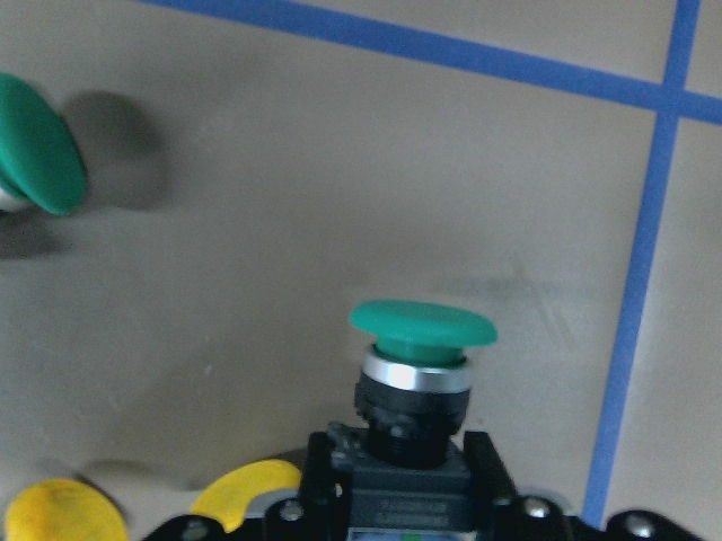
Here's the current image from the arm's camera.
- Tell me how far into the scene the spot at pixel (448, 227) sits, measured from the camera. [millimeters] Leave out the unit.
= 188
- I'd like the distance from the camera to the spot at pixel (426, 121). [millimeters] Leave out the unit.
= 182
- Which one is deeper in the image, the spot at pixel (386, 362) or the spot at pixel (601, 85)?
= spot at pixel (601, 85)
